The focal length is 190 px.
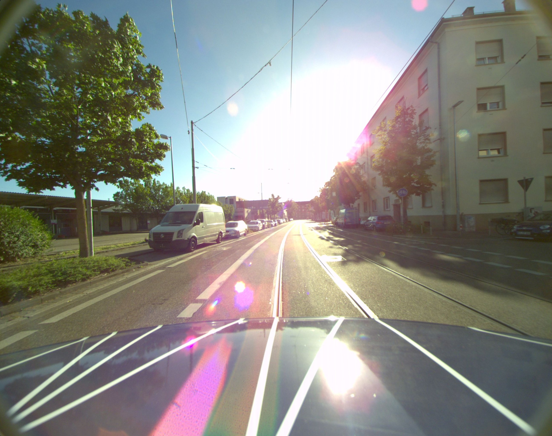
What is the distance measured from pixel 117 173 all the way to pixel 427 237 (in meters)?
16.2

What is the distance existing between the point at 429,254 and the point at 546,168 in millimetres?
14032

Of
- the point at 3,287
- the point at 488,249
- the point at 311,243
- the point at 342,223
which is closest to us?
the point at 3,287

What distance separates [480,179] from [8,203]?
44779 mm

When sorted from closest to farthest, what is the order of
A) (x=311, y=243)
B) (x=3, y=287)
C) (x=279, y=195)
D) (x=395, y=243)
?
(x=3, y=287), (x=395, y=243), (x=311, y=243), (x=279, y=195)

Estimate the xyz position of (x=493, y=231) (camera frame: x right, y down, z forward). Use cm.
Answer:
(1467, 78, 1317)

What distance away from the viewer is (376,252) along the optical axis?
342 inches

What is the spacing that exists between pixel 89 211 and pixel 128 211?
5.01 m

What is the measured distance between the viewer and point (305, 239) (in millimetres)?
14978

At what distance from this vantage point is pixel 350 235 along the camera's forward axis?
645 inches

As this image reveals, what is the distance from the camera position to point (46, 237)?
26.4ft

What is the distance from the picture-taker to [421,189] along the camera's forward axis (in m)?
13.4

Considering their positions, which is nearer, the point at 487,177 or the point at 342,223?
the point at 487,177

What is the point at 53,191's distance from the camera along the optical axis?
17.3 feet

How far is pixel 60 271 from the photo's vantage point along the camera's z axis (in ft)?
16.0

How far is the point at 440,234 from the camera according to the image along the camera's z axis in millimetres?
13076

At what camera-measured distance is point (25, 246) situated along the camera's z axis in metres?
7.00

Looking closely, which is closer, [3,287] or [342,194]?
[3,287]

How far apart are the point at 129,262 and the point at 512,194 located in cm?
2274

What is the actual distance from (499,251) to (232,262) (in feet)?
34.1

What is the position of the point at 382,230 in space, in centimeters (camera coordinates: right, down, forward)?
(960, 91, 1769)

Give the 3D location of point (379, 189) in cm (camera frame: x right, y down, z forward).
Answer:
(1361, -408, 2584)
